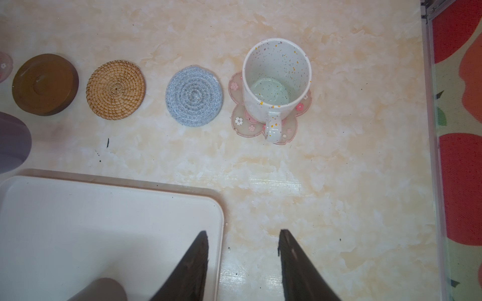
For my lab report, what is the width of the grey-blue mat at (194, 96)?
I'd put it at 10.5 centimeters.
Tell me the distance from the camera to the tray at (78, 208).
The camera is 28.3 centimeters from the tray at (78, 208).
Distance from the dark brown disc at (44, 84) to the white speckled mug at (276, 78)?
Around 42.6 centimeters, point to point.
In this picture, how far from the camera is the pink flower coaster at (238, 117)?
30.8 centimeters from the camera.
